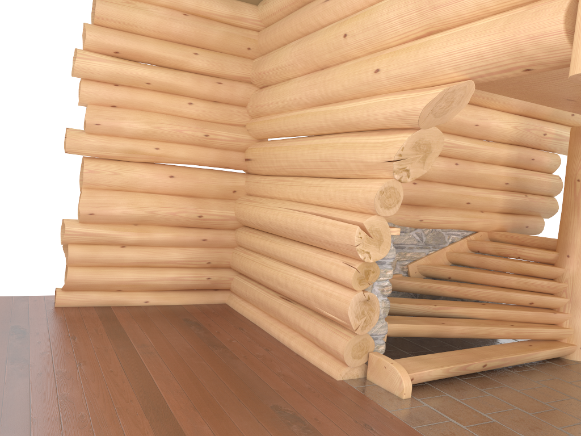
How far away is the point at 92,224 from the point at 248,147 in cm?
242

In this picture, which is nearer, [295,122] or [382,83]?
[382,83]

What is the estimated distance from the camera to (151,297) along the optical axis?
277 inches

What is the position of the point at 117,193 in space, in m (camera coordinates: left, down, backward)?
(2.31, -0.33, -6.71)

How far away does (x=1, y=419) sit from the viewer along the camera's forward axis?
140 inches

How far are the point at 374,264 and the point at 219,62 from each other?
385 cm

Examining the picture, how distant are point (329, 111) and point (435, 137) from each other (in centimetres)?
133

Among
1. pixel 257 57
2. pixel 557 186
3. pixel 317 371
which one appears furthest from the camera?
pixel 557 186

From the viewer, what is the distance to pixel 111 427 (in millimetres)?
3585

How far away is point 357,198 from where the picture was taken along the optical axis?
493 centimetres

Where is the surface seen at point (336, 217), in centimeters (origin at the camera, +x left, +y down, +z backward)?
(-47, -1, -513)

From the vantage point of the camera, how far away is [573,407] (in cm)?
474

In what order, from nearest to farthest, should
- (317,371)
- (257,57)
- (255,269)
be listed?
(317,371) < (255,269) < (257,57)

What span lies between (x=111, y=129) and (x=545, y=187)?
6413 millimetres

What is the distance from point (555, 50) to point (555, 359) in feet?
14.7

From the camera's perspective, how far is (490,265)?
268 inches

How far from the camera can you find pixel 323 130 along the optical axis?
221 inches

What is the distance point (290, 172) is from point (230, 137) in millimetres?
1394

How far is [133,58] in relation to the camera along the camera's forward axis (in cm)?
662

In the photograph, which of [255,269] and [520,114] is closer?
[255,269]

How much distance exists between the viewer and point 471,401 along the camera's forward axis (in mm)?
4651

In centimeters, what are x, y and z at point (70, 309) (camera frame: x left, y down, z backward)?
(283, 117, -647)
